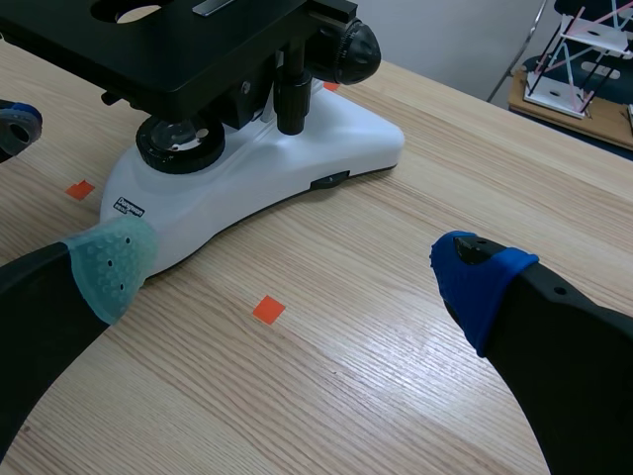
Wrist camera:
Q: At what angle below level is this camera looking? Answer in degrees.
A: 55°.
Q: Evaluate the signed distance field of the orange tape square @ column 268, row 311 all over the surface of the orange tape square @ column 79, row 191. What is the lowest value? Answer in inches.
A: 7.7 inches.
